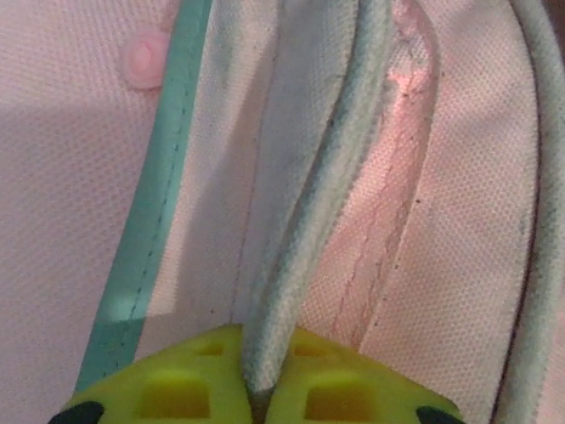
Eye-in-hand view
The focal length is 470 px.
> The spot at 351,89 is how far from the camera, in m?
0.076 m
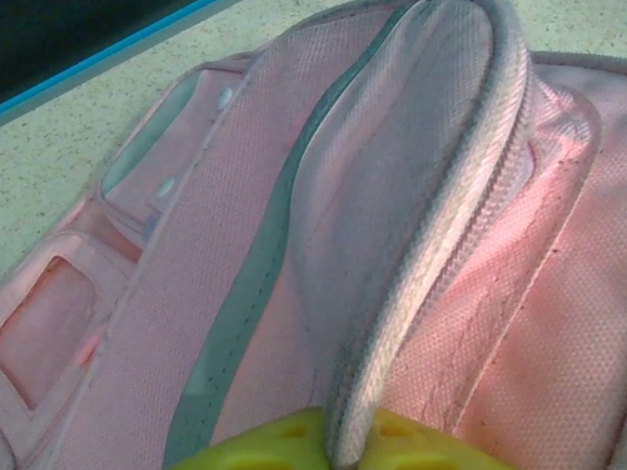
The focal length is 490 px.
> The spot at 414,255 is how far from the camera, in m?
0.077 m
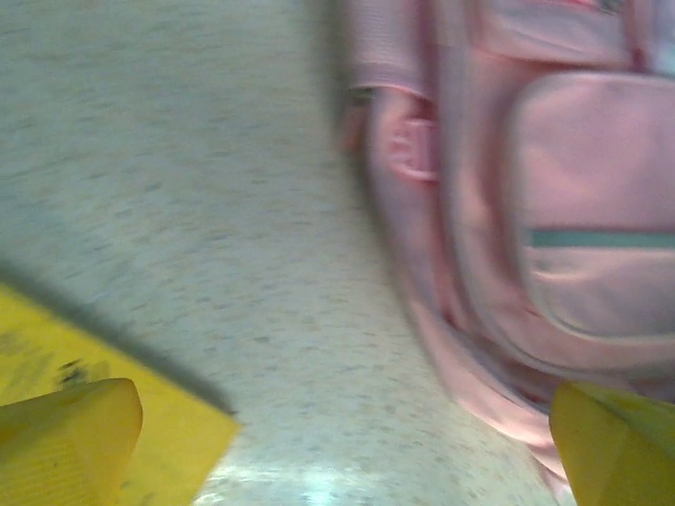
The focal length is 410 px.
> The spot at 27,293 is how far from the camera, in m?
0.182 m
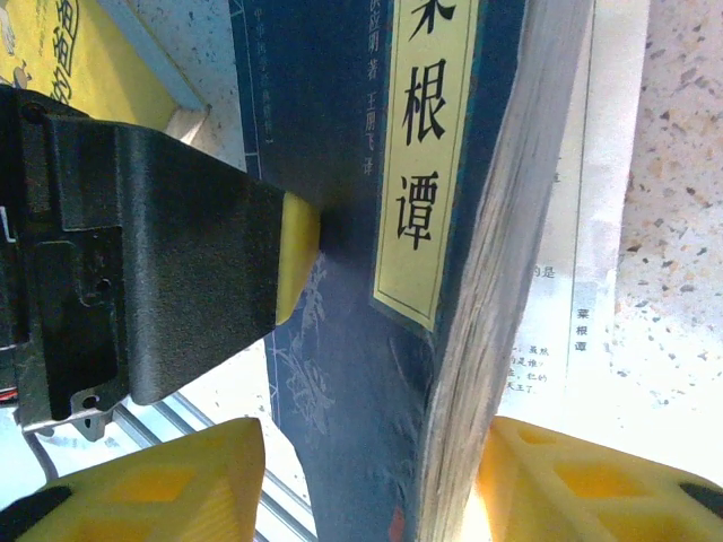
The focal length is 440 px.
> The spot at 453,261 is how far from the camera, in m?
0.079 m
